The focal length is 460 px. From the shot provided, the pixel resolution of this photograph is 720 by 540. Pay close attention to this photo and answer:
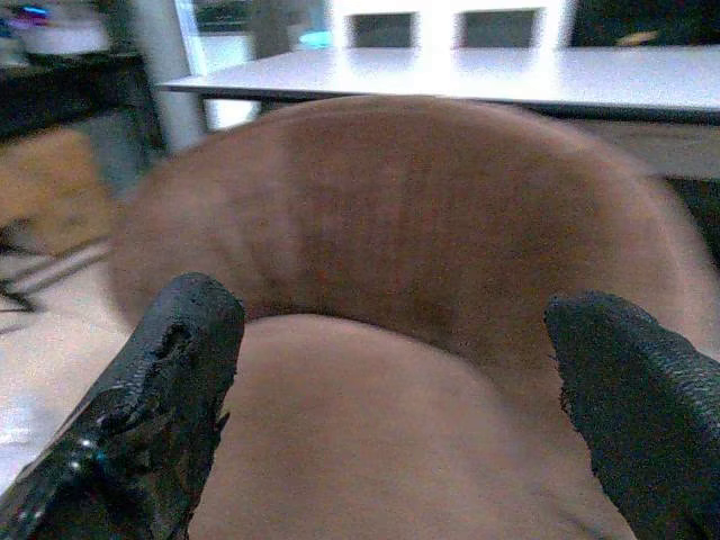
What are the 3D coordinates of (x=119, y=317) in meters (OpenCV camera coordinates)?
(-0.394, 0.085, 0.740)

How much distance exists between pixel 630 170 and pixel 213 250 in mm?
627

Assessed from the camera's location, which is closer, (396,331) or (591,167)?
(591,167)

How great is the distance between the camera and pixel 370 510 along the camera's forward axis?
1.636 ft

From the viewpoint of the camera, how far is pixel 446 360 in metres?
0.735

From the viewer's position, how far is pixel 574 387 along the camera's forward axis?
0.320 ft

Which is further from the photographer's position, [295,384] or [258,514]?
[295,384]

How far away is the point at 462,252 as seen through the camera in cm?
67.5

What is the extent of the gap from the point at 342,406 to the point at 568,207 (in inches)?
15.60

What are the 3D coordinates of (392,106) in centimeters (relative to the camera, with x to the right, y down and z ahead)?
(5.3, -26.7, 75.9)

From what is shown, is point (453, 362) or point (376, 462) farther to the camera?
point (453, 362)

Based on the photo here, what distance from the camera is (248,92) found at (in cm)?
96.6

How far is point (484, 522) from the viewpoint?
496 millimetres

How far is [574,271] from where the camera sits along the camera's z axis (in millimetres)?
525

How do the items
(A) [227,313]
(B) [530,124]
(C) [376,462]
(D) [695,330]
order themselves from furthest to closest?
1. (B) [530,124]
2. (C) [376,462]
3. (D) [695,330]
4. (A) [227,313]

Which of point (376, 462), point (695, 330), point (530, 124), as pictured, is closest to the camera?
point (695, 330)

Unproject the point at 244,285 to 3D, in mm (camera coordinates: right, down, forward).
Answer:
(-203, 34, 798)

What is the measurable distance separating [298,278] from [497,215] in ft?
1.192

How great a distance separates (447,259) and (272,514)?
41.4 centimetres

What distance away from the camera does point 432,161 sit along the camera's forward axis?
2.296ft

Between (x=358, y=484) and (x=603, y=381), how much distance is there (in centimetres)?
50.0

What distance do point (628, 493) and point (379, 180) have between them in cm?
68.0

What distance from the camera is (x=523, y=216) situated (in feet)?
2.003
